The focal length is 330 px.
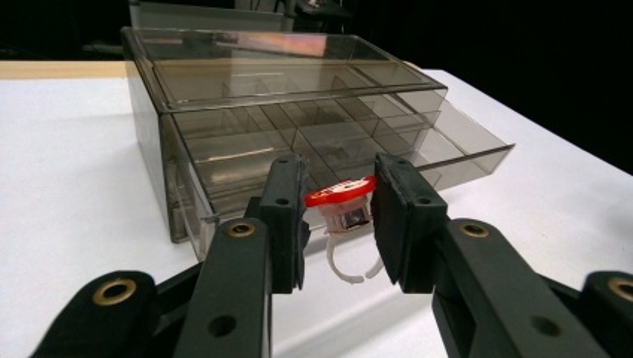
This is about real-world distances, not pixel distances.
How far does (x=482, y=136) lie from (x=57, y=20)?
1776mm

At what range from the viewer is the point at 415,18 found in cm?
133.6

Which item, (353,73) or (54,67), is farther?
(54,67)

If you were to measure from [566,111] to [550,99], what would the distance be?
5.5 cm

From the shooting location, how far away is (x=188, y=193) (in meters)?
0.160

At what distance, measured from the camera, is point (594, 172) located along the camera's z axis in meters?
0.459

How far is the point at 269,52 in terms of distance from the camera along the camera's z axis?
11.42 inches

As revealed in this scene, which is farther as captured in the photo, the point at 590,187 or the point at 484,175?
the point at 590,187

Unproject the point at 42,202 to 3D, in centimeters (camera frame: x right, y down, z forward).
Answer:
(-19.5, 1.6, 22.8)

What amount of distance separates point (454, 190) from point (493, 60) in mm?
892

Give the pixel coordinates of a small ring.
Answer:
(344, 217)

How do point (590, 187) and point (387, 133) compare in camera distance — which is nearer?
point (387, 133)

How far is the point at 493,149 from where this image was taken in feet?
0.734

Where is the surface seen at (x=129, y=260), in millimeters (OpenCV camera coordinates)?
(-121, 52, 208)

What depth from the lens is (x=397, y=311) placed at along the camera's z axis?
22.1 centimetres

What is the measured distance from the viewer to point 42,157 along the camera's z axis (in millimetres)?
261

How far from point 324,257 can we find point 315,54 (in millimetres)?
194

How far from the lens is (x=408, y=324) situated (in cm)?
21.5
